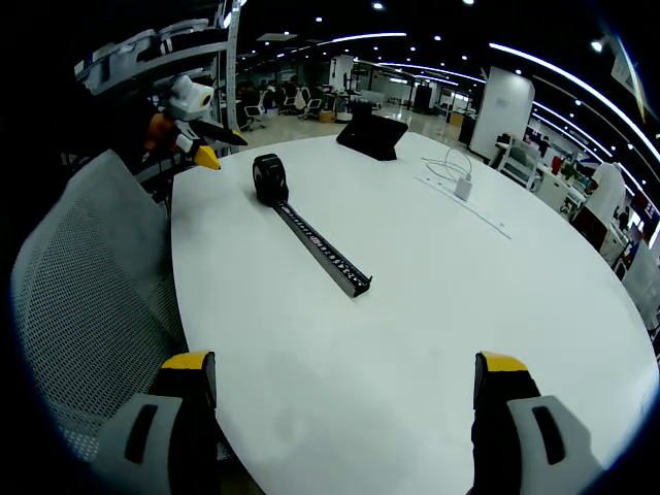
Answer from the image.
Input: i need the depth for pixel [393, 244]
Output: Around 13.0 in.
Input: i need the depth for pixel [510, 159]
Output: Around 78.7 in.
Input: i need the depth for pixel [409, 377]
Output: Around 7.3 in.
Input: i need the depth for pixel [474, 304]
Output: Around 10.0 in.
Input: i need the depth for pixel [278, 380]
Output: Around 7.0 in.
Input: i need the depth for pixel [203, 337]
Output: Around 7.7 in.
